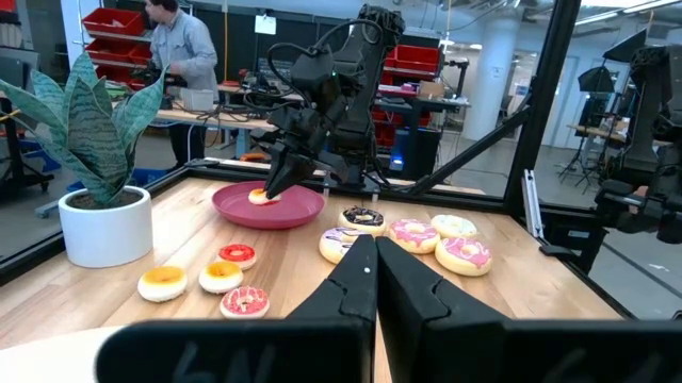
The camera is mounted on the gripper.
What is the separation between the fingertips and the donut near x=463, y=254?
(A) 614 mm
(B) 422 mm
(C) 290 mm
(D) 894 mm
(B)
